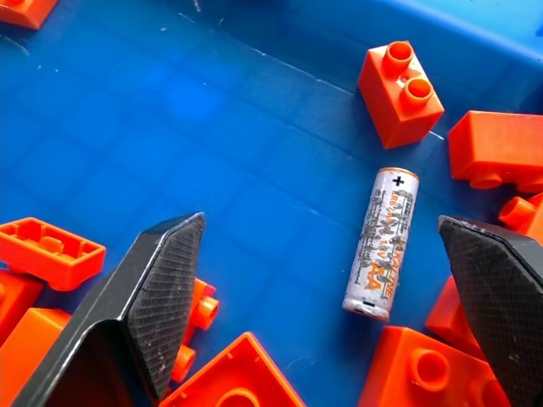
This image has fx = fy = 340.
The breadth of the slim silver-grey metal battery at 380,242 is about 15 millimeters.
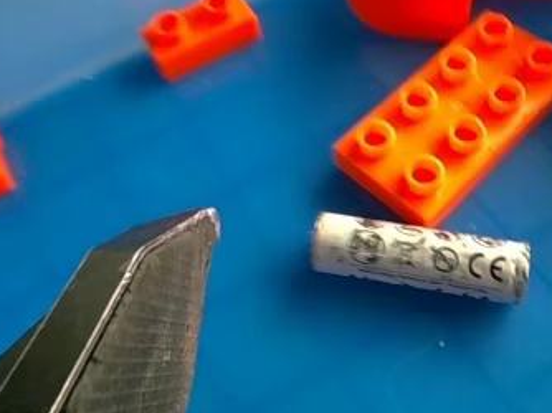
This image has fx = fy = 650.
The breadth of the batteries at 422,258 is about 14 millimeters.
